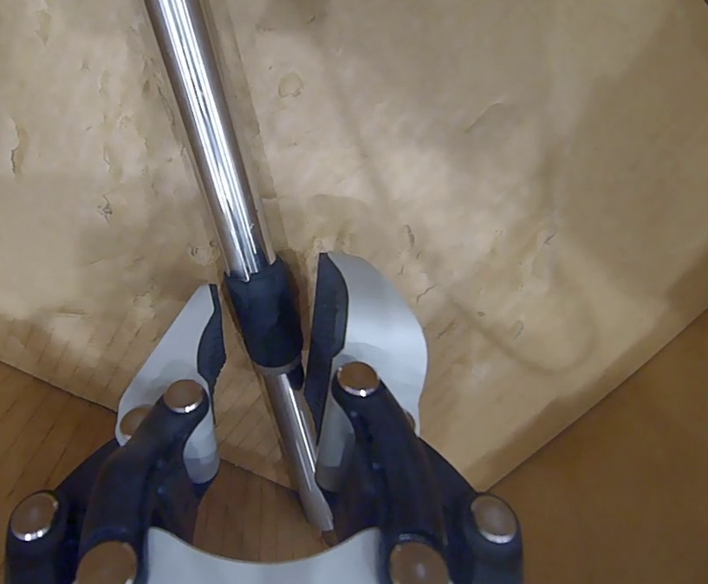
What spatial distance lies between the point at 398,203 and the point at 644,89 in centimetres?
8.2

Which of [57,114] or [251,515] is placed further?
[251,515]

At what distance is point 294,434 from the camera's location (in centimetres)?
15.6

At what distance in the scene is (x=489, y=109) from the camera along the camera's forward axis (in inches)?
5.06

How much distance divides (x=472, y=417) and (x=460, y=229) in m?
0.085

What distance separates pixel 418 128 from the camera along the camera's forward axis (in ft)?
0.418

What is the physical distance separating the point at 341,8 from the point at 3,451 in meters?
0.172

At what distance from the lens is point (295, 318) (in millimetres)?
139

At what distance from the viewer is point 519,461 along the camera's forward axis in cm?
20.4

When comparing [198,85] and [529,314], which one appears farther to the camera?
[529,314]

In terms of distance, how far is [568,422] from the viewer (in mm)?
197

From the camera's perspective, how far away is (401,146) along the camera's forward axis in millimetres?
129

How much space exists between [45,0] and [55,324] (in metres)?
0.105

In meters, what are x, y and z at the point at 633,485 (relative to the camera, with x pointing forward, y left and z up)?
(0.167, -0.100, -0.071)

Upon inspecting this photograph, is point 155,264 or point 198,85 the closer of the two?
point 198,85

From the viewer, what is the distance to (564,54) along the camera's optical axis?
0.410ft

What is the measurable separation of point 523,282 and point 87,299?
0.509 ft

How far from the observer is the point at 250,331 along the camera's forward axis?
0.134 metres

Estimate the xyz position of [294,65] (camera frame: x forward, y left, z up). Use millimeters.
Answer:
(113, 17, 62)

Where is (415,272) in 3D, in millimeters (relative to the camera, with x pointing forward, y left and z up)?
(150, -20, 5)

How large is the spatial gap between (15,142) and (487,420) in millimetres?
202
